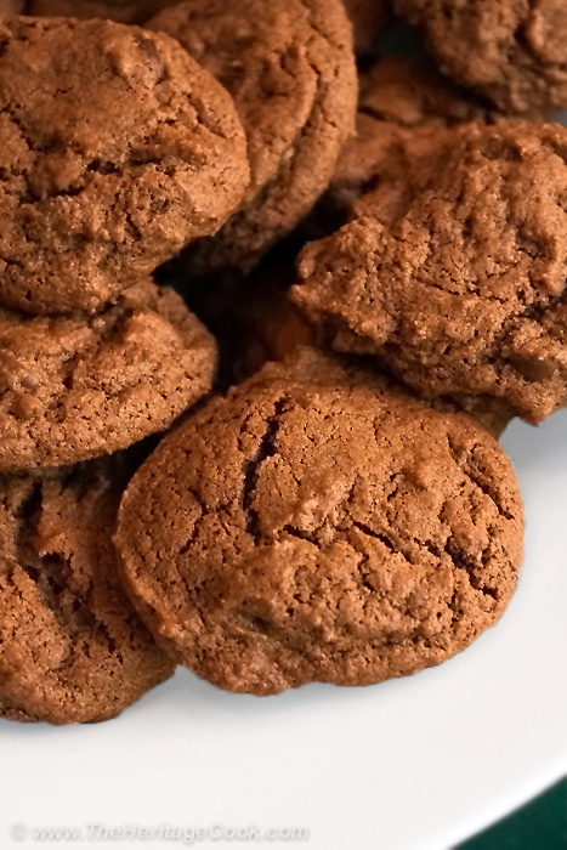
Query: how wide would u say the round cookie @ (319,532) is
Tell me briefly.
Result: Looks like 6.3 centimetres.
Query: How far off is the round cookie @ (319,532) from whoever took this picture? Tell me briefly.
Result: Approximately 19.4 centimetres.
